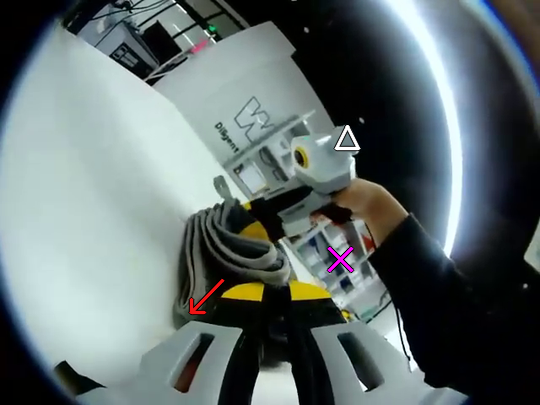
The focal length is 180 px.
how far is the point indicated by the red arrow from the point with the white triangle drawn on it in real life 0.7 feet
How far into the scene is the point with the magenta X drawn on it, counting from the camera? 9.9 feet
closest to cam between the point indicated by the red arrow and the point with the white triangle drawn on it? The point indicated by the red arrow
